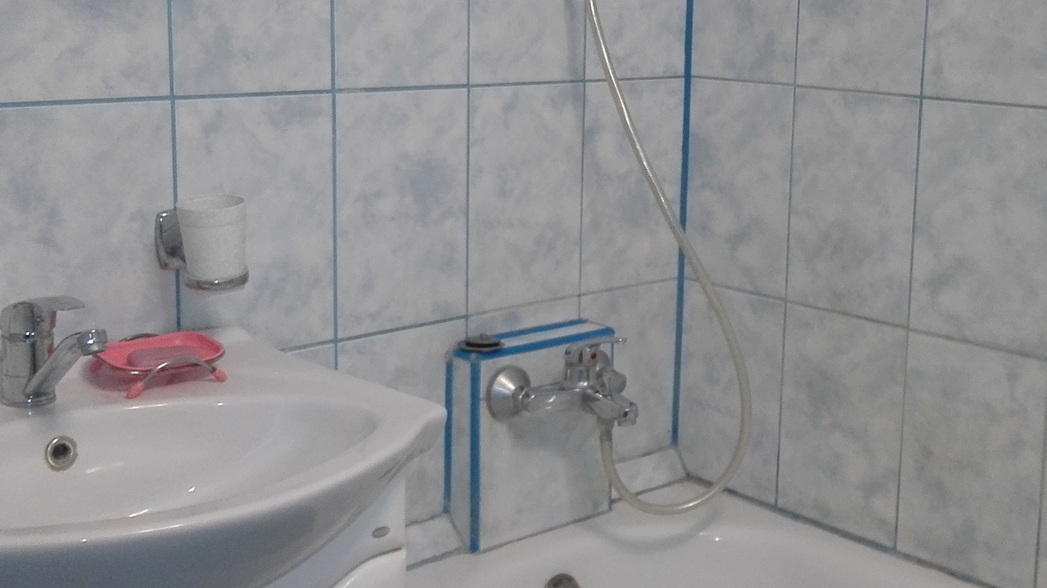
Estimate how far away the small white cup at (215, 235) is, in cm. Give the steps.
Edges: (206, 195), (206, 286)
True span ≈ 9.5 cm
Span in pixels = 286 - 195 = 91 px
Focal length ≈ 1370 px
Distance from the camera = focal length · true span / span in pixels = 1370 · 9.5 / 91 = 143.0 cm
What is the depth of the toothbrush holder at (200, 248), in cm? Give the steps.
Edges: (202, 196), (202, 290)
True span ≈ 10.0 cm
Span in pixels = 290 - 196 = 94 px
Distance from the camera = focal length · true span / span in pixels = 1370 · 10.0 / 94 = 145.7 cm
